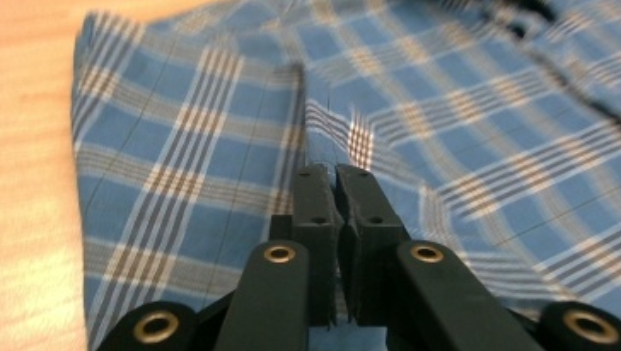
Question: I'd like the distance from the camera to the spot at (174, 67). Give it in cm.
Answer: ~16.1 centimetres

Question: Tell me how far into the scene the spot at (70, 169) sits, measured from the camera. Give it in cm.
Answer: ~14.1 centimetres

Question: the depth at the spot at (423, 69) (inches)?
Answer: ~7.9 inches

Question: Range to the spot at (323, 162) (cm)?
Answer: ~13.7 centimetres

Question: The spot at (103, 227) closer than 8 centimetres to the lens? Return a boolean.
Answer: False

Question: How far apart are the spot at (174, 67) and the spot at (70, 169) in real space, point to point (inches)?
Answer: ~2.4 inches

